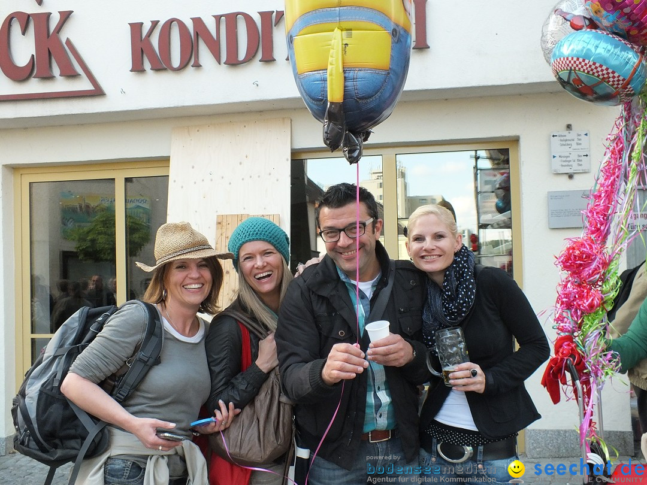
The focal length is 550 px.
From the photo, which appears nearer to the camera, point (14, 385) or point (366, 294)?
point (366, 294)

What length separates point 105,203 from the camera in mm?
5449

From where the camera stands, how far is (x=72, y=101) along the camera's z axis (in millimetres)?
4918

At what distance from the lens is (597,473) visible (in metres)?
1.99

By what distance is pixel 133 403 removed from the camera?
2203 millimetres

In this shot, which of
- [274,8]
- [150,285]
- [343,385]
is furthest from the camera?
[274,8]

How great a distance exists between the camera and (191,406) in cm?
227

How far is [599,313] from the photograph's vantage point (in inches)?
83.9

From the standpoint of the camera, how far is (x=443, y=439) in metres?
2.19

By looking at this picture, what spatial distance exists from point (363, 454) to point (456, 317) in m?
0.66

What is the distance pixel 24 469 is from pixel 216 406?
11.9ft

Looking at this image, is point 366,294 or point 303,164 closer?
point 366,294

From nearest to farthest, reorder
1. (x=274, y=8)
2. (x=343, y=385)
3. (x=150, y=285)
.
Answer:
(x=343, y=385) → (x=150, y=285) → (x=274, y=8)

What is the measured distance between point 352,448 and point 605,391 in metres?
3.18

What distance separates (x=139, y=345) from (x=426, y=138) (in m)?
3.32

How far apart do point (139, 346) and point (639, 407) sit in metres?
2.51

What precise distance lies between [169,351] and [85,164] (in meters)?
3.73

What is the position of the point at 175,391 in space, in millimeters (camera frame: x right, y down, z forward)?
(-598, 605, 2227)

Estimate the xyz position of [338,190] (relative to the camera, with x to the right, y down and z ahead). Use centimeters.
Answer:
(6, -21, 224)

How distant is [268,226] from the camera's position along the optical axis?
8.46 feet

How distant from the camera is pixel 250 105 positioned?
4809 millimetres

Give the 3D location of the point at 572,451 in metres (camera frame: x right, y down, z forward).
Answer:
(2.03, 1.70, 4.48)
